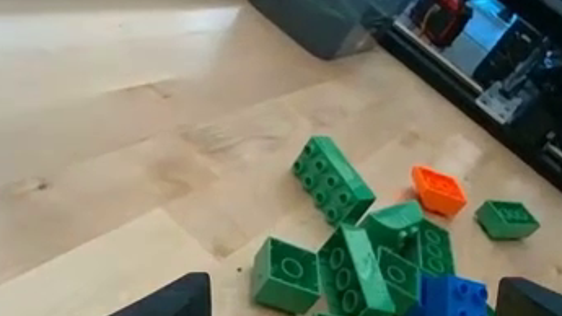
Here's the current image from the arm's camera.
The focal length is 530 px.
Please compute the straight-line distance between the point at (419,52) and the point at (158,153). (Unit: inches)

Close to 21.6in.

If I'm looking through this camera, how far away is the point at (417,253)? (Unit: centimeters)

Maybe 35.5cm.

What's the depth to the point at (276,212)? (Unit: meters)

Estimated at 0.357m.

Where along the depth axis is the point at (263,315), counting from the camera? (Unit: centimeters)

28.1cm, roughly.

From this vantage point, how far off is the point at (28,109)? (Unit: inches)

It's 12.5in away.

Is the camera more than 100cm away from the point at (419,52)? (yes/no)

No.

